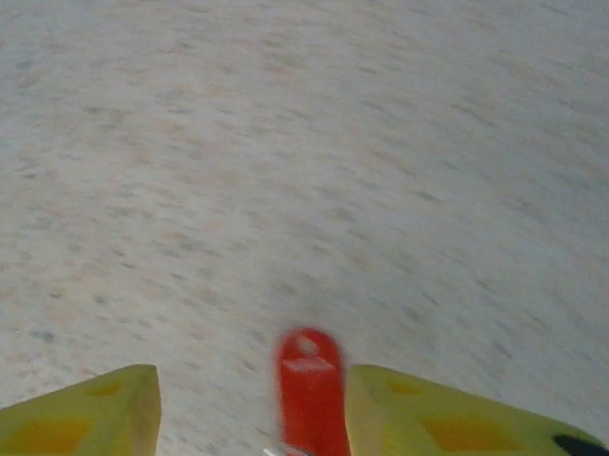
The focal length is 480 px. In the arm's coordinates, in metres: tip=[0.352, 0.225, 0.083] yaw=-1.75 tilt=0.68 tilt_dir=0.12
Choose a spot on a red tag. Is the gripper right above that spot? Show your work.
Red tag: at (310, 400)
Spot straight below the gripper: (299, 351)
Offset right in the image ≈ 0.004 m
Offset up in the image ≈ -0.016 m
Image right, in the arm's axes = (cos(yaw), sin(yaw)) = (cos(-1.75), sin(-1.75)) = (-0.178, -0.984)
Image up, in the arm's axes = (-sin(yaw), cos(yaw)) = (0.984, -0.178)
Move = offset right × image right + offset up × image up = 0.004 × (-0.178, -0.984) + (-0.016) × (0.984, -0.178) = (-0.016, -0.001) m
Goal = tip + move = (0.352, 0.225) + (-0.016, -0.001) = (0.336, 0.224) m
Distance to move = √((-0.016)² + (-0.001)²) = 0.016 m
Lined up (within 0.02 m)? 0.016 < 0.02, so yes
